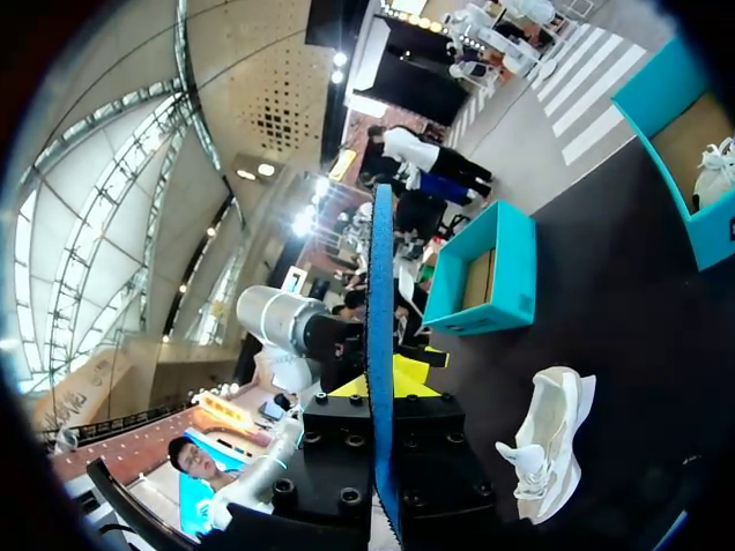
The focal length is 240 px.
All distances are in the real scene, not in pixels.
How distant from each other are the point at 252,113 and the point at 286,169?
1.97 metres

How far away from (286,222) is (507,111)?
608.7 centimetres

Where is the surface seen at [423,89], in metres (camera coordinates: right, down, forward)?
(1.351, -4.888, 4.875)

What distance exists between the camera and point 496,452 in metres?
0.38

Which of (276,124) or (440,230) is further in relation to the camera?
(276,124)

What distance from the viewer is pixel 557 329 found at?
1.242 ft

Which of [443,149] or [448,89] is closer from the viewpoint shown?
[443,149]

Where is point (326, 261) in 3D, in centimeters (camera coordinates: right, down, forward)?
(-117.4, -39.7, 689.6)

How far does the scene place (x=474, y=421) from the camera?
51.0 cm

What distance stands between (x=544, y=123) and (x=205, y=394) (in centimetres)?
717.3

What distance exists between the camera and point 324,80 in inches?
165.22

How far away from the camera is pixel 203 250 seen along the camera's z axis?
5220 millimetres

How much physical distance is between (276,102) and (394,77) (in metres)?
3.07

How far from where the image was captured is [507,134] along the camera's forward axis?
2.41 m

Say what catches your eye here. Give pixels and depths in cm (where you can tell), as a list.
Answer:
- shoe (548,441)
- insole (380,288): 8.5 cm

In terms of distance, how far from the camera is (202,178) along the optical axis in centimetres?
453.5

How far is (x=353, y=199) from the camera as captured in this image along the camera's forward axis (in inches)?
248.60

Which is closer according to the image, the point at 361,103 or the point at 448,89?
the point at 448,89
